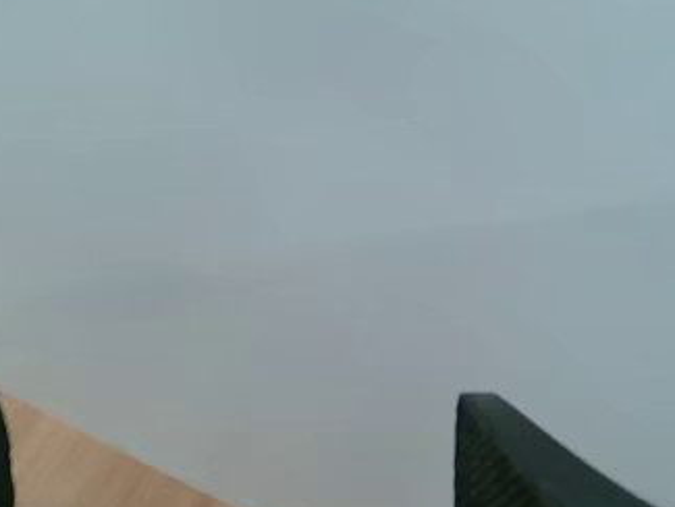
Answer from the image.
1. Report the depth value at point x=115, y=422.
It's about 57.2 centimetres away.
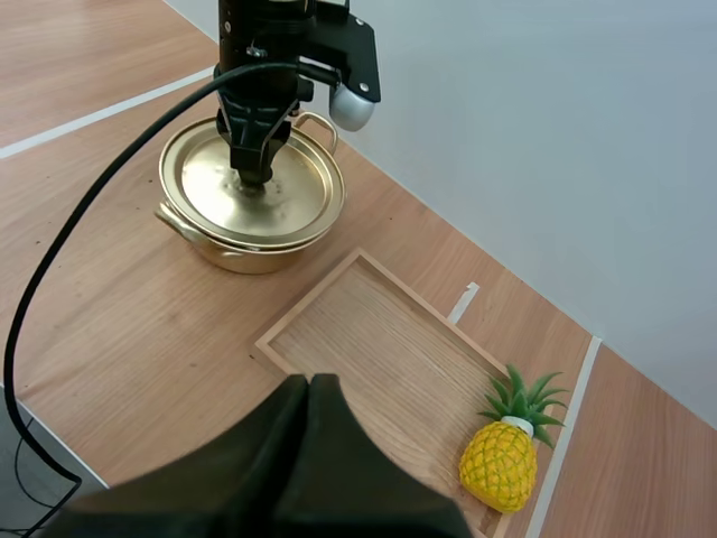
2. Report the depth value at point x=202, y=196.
It's about 38.0 centimetres away.
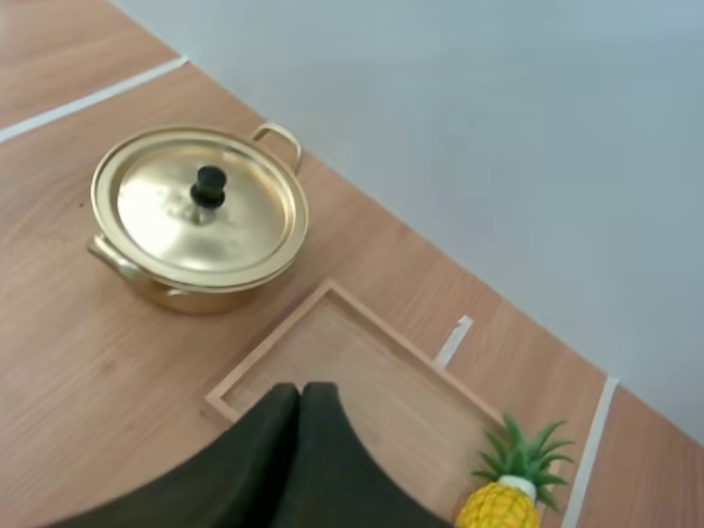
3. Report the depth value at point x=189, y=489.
It's about 6.7 centimetres away.
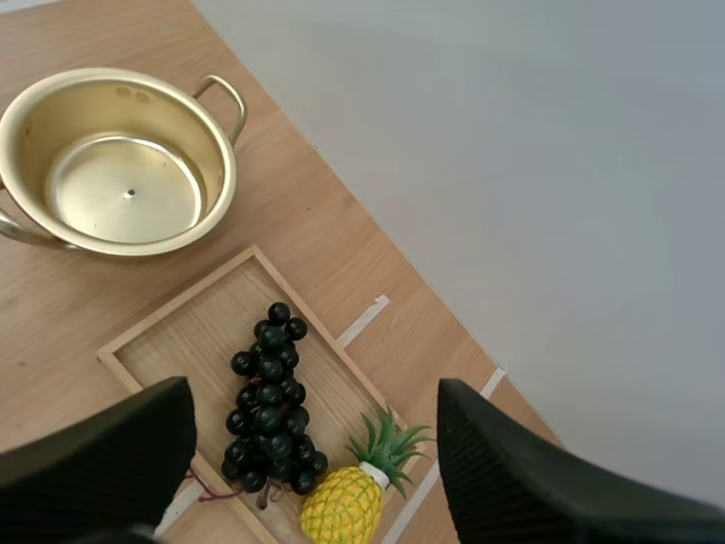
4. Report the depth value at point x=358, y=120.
It's about 44.6 centimetres away.
